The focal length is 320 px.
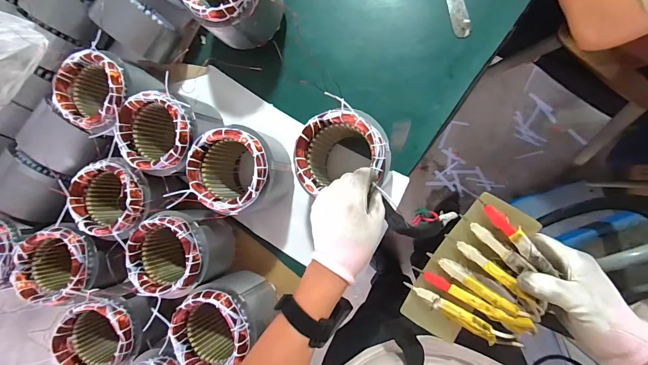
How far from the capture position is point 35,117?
649mm

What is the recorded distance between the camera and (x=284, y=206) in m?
0.684

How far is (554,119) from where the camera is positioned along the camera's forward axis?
4.345 feet

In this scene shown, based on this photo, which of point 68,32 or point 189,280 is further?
point 68,32

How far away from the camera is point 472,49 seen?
60.4 centimetres

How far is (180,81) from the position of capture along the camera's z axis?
0.734 meters

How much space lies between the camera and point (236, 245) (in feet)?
2.312

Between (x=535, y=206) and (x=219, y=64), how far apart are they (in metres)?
1.154

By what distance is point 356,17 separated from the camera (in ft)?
2.216

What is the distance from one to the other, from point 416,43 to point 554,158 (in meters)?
1.044

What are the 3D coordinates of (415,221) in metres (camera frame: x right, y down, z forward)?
(0.174, 0.075, 0.617)

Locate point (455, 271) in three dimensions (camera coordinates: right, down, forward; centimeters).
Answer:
(14.7, 10.0, 36.3)

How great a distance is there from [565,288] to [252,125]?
59.1 centimetres

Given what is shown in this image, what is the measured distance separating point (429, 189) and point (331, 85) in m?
0.867

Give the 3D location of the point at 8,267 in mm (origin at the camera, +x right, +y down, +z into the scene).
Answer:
(-617, 165, 634)

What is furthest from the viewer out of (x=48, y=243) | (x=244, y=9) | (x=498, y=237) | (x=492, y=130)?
(x=492, y=130)

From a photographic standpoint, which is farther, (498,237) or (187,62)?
(187,62)

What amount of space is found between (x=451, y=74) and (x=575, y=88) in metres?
0.533

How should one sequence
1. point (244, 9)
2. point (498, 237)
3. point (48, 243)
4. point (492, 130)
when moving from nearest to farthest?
point (498, 237), point (244, 9), point (48, 243), point (492, 130)

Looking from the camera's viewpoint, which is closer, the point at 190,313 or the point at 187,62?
the point at 190,313

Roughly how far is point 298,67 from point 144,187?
0.393 meters

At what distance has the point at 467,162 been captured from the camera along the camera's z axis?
1345 mm

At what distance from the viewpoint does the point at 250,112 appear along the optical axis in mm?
699
